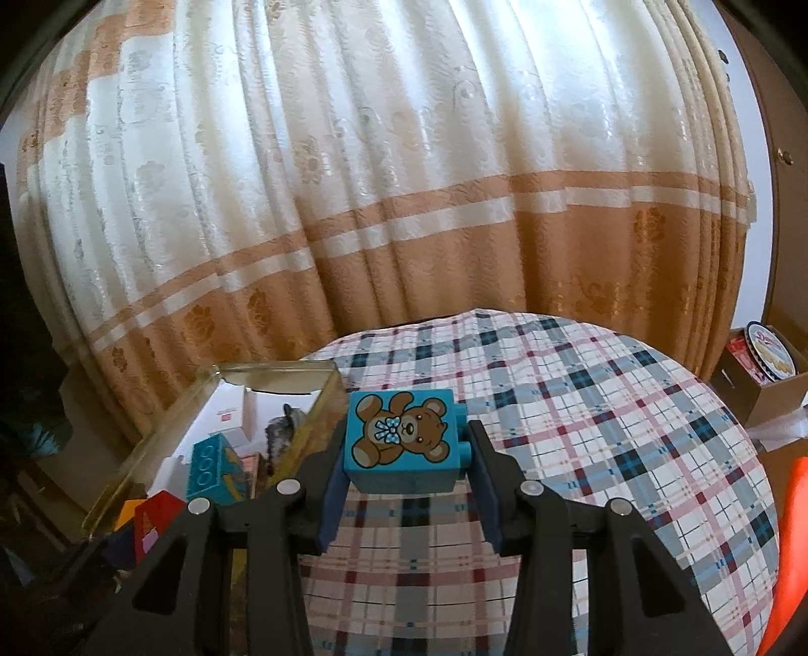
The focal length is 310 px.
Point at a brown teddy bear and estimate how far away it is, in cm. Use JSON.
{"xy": [394, 431], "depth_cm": 10.1}
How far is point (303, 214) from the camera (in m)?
0.44
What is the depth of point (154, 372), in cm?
66.4
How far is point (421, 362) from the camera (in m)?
0.36
